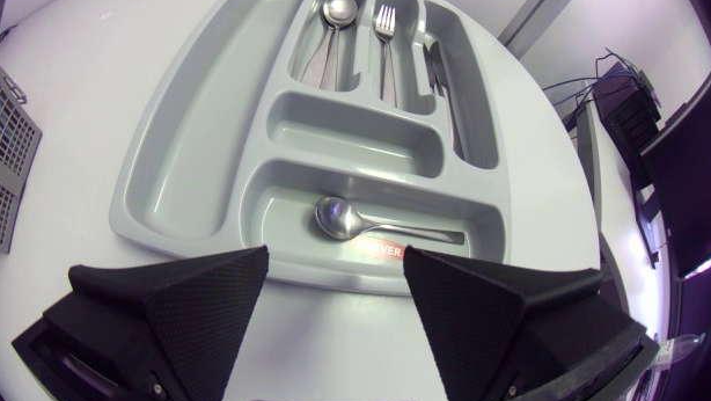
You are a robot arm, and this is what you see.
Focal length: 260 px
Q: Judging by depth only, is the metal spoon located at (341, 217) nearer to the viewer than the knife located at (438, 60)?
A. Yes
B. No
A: A
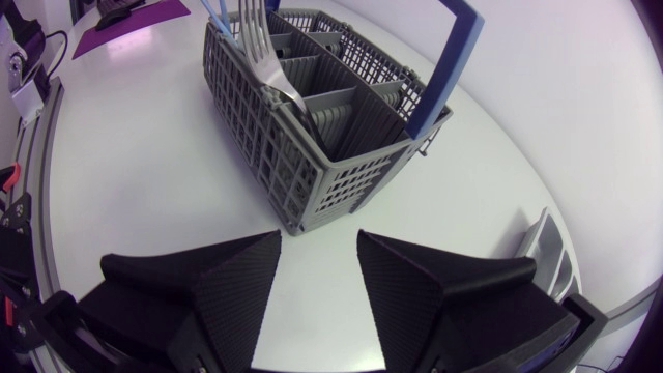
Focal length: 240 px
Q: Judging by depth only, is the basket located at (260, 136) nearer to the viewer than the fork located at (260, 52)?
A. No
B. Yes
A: A
